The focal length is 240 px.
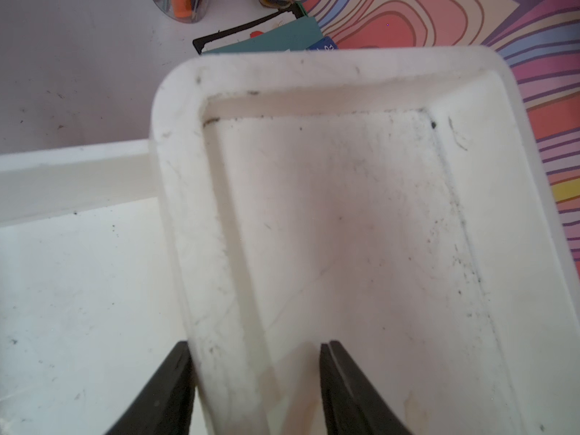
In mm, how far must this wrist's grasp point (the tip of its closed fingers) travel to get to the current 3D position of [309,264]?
39

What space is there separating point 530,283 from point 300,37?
45.1 cm

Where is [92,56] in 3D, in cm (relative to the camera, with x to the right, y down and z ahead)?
(-24.7, -18.9, 27.7)

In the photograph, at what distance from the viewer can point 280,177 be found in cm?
10.8

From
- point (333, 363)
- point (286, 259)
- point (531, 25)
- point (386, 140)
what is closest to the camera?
point (333, 363)

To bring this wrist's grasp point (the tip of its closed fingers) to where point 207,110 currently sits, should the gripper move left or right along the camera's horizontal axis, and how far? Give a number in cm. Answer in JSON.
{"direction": "left", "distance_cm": 2.1}

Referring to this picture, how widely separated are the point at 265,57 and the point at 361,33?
1.447 ft

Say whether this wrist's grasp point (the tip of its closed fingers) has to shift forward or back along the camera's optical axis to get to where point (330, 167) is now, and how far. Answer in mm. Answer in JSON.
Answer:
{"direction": "forward", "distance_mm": 29}

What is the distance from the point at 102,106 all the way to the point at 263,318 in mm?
328

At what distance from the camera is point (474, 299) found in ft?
0.538

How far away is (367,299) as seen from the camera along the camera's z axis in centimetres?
12.3

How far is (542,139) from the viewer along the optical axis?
37.0 centimetres

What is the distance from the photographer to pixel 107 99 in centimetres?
27.9

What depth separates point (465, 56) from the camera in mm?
154

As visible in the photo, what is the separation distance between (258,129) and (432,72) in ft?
0.335

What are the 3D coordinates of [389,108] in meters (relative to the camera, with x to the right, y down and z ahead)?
(0.057, -0.060, 0.151)

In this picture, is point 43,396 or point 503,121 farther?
point 503,121

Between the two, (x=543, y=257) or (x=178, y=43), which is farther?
(x=178, y=43)

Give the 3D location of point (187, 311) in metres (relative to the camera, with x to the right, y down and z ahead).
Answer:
(-0.032, 0.027, 0.072)

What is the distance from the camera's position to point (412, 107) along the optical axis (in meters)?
0.162

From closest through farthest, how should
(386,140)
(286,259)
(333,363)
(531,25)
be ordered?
(333,363) < (286,259) < (386,140) < (531,25)

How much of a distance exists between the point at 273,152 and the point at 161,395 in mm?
90

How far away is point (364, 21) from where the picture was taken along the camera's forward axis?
42.9 cm

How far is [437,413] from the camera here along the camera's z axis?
0.134m

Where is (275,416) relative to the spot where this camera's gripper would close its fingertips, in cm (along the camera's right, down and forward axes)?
(0.5, 1.9, -0.3)

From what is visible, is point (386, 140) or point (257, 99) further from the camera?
point (386, 140)

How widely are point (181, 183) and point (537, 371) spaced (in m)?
0.221
